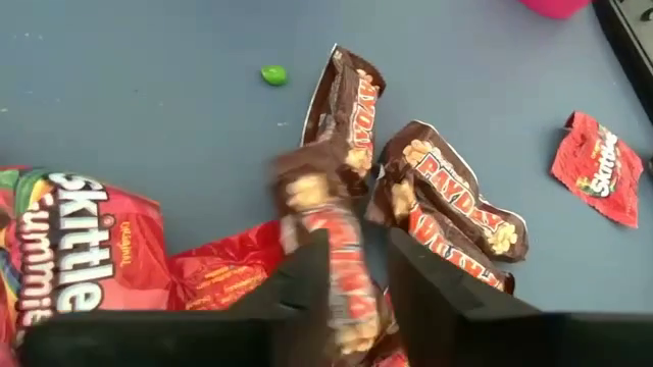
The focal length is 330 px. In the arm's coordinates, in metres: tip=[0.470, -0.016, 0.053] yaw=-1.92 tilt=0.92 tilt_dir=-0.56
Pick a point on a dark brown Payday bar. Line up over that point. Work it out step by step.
Dark brown Payday bar: at (341, 113)
Going straight down, the gripper lands at: (339, 262)
Gap right in the picture ≈ 0.003 m
Gap up in the picture ≈ 0.082 m
Picture right, in the arm's axes = (cos(yaw), sin(yaw)) = (cos(-1.92), sin(-1.92)) = (-0.342, -0.940)
Picture up, in the arm's axes = (-sin(yaw), cos(yaw)) = (0.940, -0.342)
Move = gap right × picture right + gap up × picture up = 0.003 × (-0.342, -0.940) + 0.082 × (0.940, -0.342) = (0.076, -0.031) m
Target = tip + move = (0.470, -0.016) + (0.076, -0.031) = (0.546, -0.047) m
Length of the move = √(0.076² + (-0.031)²) = 0.082 m
Lined up before the move (within 0.02 m)? 0.082 ≥ 0.02, so no
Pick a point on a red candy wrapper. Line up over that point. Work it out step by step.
Red candy wrapper: at (597, 168)
Going straight down, the gripper lands at: (339, 262)
Gap right in the picture ≈ 0.213 m
Gap up in the picture ≈ 0.100 m
Picture right, in the arm's axes = (cos(yaw), sin(yaw)) = (cos(-1.92), sin(-1.92)) = (-0.342, -0.940)
Picture up, in the arm's axes = (-sin(yaw), cos(yaw)) = (0.940, -0.342)
Move = gap right × picture right + gap up × picture up = 0.213 × (-0.342, -0.940) + 0.100 × (0.940, -0.342) = (0.021, -0.234) m
Target = tip + move = (0.470, -0.016) + (0.021, -0.234) = (0.491, -0.250) m
Length of the move = √(0.021² + (-0.234)²) = 0.235 m
Lined up before the move (within 0.02 m)? 0.235 ≥ 0.02, so no
